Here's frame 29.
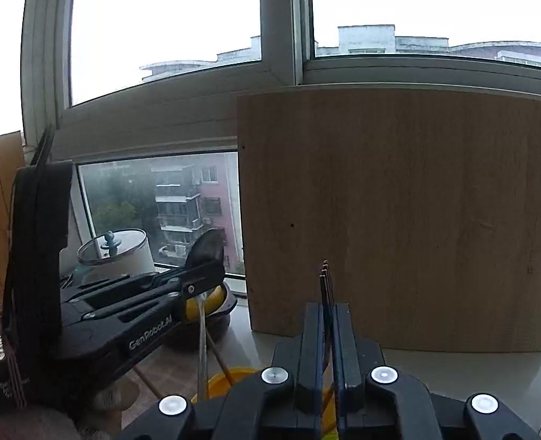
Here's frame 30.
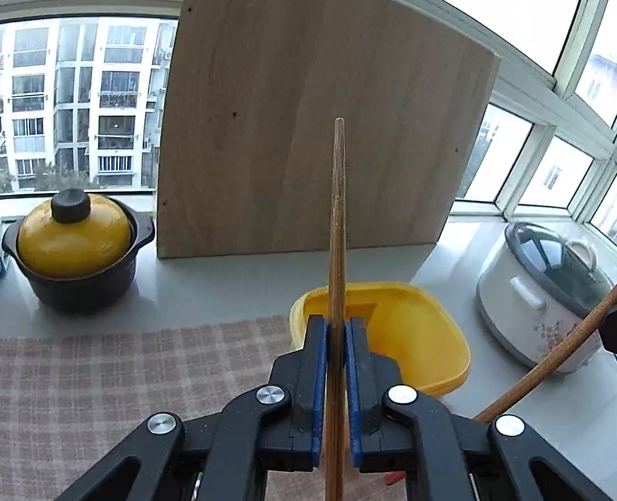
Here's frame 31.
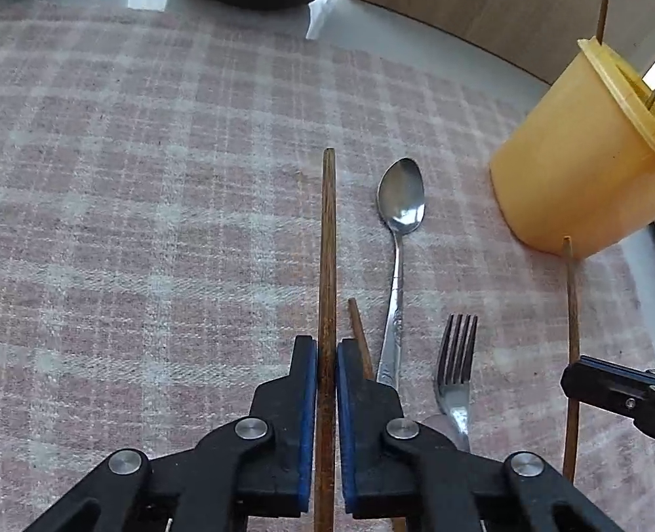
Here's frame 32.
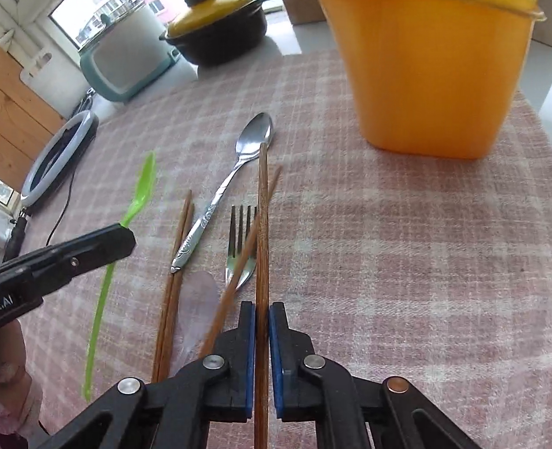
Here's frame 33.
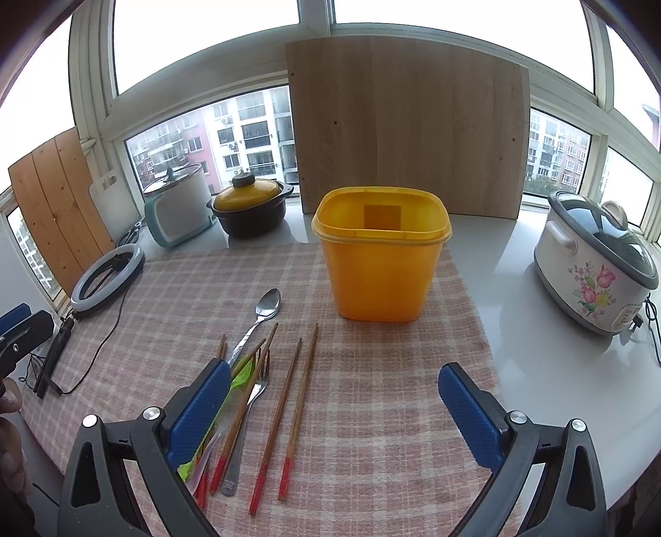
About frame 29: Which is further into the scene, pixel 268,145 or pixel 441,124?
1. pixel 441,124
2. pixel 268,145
2. pixel 268,145
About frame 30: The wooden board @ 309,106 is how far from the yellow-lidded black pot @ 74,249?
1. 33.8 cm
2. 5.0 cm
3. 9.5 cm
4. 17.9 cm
1. 33.8 cm
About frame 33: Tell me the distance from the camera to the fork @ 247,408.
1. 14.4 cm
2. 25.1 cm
2. 25.1 cm
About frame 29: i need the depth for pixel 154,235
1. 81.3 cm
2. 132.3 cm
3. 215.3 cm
1. 81.3 cm
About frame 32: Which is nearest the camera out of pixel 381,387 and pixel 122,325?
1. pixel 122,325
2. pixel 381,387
2. pixel 381,387
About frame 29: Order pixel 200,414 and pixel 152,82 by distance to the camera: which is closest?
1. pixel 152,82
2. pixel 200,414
2. pixel 200,414
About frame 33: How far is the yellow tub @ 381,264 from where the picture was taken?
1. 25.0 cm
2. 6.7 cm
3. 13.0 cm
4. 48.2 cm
1. 25.0 cm
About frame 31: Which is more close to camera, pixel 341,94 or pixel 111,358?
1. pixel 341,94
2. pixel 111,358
2. pixel 111,358
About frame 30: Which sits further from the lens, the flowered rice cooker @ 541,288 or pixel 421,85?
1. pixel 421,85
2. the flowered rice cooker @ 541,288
1. pixel 421,85
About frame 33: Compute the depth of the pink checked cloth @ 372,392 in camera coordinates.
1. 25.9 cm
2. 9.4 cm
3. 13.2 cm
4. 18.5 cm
1. 25.9 cm
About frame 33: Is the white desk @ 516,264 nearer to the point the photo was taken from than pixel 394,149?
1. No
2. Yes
2. Yes
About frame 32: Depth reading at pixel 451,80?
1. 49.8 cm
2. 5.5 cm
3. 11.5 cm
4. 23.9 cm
3. 11.5 cm
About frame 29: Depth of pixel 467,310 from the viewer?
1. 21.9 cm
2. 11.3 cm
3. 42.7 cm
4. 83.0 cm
3. 42.7 cm
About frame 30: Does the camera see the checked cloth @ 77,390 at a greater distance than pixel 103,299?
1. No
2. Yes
1. No
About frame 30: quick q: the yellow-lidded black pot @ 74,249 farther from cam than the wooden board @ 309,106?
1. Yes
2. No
2. No
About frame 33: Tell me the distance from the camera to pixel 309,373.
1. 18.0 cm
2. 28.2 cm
2. 28.2 cm
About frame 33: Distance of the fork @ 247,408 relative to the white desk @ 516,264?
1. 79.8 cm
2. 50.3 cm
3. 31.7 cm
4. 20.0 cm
2. 50.3 cm
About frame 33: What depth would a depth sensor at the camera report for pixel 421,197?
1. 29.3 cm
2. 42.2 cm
1. 29.3 cm
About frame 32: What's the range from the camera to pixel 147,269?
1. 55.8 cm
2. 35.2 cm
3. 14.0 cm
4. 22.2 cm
4. 22.2 cm
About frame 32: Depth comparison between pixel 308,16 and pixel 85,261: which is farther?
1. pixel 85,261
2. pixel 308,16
2. pixel 308,16
